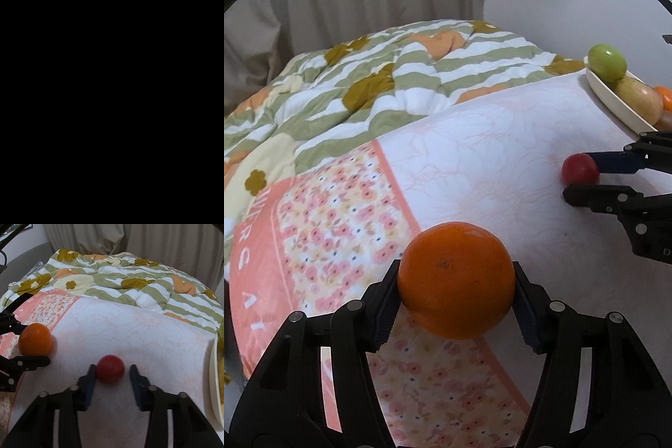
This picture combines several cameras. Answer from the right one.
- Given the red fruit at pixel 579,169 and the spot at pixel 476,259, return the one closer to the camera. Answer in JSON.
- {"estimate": "spot at pixel 476,259"}
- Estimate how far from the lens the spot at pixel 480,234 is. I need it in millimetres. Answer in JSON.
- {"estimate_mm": 94}
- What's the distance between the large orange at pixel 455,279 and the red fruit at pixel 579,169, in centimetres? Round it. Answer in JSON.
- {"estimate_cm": 12}
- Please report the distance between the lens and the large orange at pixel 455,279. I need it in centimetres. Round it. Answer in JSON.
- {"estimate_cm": 8}
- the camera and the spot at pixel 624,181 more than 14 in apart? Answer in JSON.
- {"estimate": false}
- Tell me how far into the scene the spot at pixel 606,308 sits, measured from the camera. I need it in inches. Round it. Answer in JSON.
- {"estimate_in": 4}
